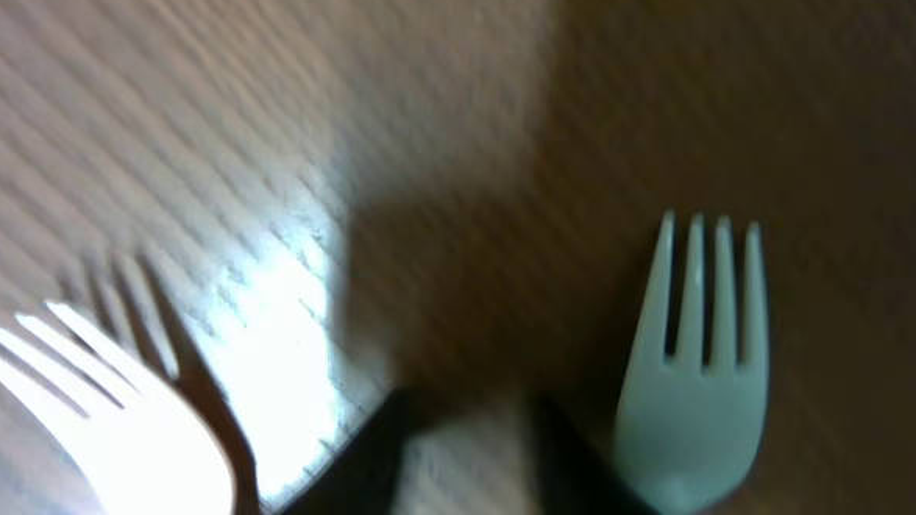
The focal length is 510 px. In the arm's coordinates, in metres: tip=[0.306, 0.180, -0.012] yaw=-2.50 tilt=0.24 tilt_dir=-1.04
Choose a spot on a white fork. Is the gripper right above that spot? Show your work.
White fork: pixel (688, 422)
Spot straight below the gripper: (457, 410)
Offset right in the picture ≈ 0.038 m
Offset up in the picture ≈ 0.005 m (measured parallel to the ground, though from here the point appears below the landing spot)
Picture right, in the arm's axes = (cos(yaw), sin(yaw)) = (cos(-2.50), sin(-2.50)) = (-0.801, -0.598)
Picture up, in the arm's axes = (-sin(yaw), cos(yaw)) = (0.598, -0.801)
Move = offset right * picture right + offset up * picture up = 0.038 * (-0.801, -0.598) + 0.005 * (0.598, -0.801) = (-0.027, -0.027) m
Target = tip + move = (0.306, 0.180) + (-0.027, -0.027) = (0.279, 0.153) m
Distance to move = sqrt((-0.027)^2 + (-0.027)^2) = 0.038 m
Lined up (within 0.02 m)? 0.038 >= 0.02, so no
